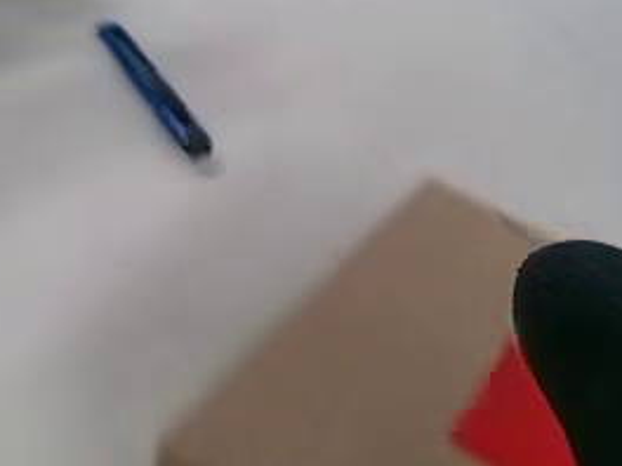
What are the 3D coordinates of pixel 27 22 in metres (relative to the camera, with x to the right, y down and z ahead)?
(-0.147, -0.110, 0.462)

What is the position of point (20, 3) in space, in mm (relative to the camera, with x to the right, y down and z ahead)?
(-154, -123, 473)

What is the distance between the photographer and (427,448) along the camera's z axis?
9.04 inches

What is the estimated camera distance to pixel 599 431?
9.0 centimetres

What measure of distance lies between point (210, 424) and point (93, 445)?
7.6 cm

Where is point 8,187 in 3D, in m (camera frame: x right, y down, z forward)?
(-0.125, -0.020, 0.369)

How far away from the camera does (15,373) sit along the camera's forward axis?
0.976ft

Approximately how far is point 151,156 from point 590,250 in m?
0.322

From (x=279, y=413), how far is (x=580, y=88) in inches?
14.23

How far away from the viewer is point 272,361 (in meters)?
0.242

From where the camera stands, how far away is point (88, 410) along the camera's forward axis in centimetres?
29.2

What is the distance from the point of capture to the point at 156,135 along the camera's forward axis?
41.6 cm

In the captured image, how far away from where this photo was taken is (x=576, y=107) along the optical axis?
51.3 centimetres

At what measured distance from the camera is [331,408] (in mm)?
234

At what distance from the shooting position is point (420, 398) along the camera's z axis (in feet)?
0.794
